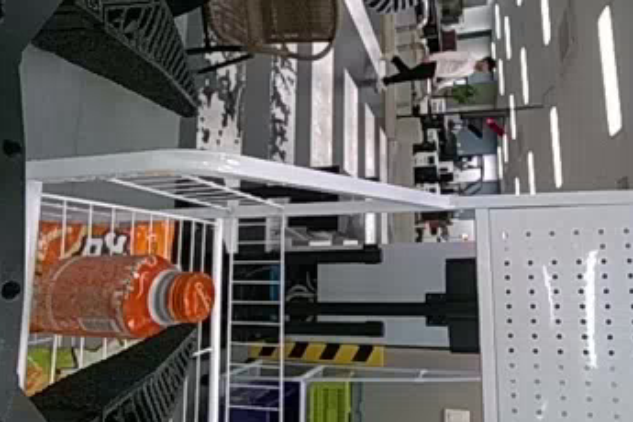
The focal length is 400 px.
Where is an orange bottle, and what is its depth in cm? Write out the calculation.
Pixel: (107, 296)
Edges: (33, 297), (213, 297)
Span in the image = 213 − 33 = 180 px
True span ≈ 13.5 cm
Depth = focal length × true span ÷ span in the image = 400 × 13.5 ÷ 180 = 30.0 cm
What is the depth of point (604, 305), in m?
0.421
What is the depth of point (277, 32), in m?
1.762
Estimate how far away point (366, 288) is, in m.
2.189
